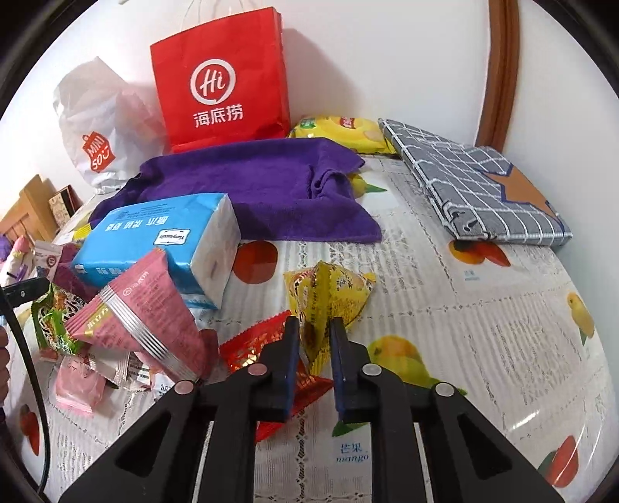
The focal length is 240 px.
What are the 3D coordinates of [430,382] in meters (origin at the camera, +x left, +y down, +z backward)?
(-0.073, 0.075, -0.125)

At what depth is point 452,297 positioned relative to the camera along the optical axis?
0.168 meters

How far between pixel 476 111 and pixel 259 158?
50.3 cm

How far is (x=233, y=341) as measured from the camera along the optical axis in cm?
14.0

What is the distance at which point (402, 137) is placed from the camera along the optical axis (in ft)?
0.999

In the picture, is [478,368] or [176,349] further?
[478,368]

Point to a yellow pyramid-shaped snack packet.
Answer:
(329, 294)

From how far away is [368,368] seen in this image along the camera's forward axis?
7.7 centimetres

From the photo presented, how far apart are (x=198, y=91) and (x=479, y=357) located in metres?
0.495

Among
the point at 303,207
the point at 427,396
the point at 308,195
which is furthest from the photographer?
the point at 308,195

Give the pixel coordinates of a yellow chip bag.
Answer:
(341, 132)

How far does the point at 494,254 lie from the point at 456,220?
0.059 meters

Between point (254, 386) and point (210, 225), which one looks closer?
point (254, 386)

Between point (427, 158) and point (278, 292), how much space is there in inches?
10.12

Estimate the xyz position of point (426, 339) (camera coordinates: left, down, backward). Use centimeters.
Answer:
(-7.8, 5.2, -14.7)

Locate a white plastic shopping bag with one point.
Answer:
(101, 128)

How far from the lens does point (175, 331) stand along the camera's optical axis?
106 millimetres

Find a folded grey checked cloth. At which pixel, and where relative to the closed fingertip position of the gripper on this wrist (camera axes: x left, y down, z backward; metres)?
[476, 182], offset (-0.239, -0.157, -0.150)

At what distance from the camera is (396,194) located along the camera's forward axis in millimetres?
273

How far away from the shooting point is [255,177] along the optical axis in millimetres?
310

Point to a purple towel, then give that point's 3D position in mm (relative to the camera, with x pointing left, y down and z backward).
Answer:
(263, 186), at (66, -99, -291)

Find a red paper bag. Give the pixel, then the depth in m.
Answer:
[221, 81], 0.276 m

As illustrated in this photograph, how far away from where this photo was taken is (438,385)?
6.5 centimetres
